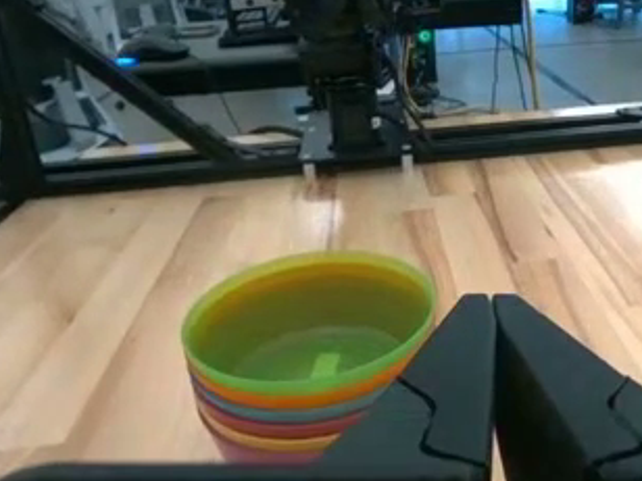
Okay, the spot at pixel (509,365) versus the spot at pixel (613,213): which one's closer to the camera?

The spot at pixel (509,365)

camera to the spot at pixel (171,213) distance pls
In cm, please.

69.3 centimetres

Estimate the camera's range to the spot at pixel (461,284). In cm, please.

49.3 centimetres

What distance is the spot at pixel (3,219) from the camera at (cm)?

73.1 centimetres

